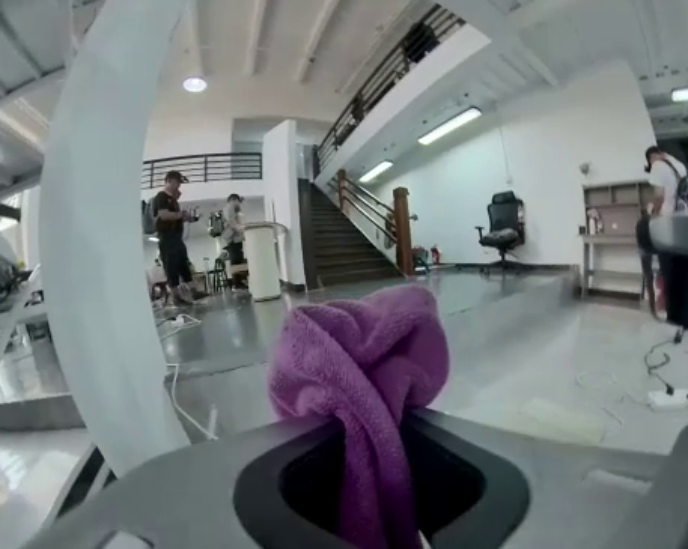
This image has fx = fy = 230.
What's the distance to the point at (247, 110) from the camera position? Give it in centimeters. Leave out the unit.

561.2

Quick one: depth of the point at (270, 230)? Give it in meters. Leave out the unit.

2.247

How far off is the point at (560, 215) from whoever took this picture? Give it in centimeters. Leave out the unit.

198.8

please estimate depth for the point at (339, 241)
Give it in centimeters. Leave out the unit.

368.7

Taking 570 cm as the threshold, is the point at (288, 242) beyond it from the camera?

No

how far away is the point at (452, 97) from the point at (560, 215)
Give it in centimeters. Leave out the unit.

213.8

